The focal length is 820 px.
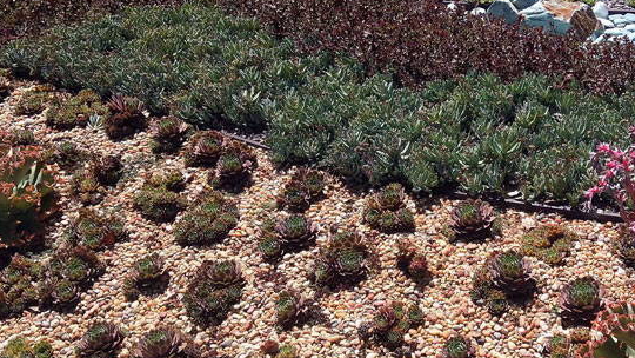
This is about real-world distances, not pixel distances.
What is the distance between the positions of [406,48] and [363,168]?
1959 mm

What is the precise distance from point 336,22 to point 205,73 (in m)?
1.59

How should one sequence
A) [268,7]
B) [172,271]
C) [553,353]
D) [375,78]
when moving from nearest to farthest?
[553,353] < [172,271] < [375,78] < [268,7]

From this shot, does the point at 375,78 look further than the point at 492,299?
Yes

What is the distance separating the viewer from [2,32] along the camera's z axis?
966 cm

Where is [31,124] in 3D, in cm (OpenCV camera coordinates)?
(-269, -51, 816)

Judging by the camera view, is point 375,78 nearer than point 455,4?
Yes

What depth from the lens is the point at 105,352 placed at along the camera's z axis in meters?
5.51

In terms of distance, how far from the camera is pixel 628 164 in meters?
3.37

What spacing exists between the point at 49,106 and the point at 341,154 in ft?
10.8

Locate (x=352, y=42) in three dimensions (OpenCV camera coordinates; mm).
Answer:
(355, -1353, 8207)

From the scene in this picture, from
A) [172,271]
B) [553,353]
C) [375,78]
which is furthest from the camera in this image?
[375,78]

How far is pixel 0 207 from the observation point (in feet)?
21.5

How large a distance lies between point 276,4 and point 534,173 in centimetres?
425

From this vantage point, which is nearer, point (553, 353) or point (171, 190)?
point (553, 353)

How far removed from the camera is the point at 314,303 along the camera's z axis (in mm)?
5526

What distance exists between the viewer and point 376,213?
604 cm

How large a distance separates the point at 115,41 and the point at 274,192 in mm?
3348

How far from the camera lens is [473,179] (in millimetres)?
6010

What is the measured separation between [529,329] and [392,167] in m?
1.91

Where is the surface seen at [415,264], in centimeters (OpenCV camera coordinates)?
(67, 58, 550)

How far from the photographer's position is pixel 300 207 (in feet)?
20.8

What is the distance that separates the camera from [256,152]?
7106 mm
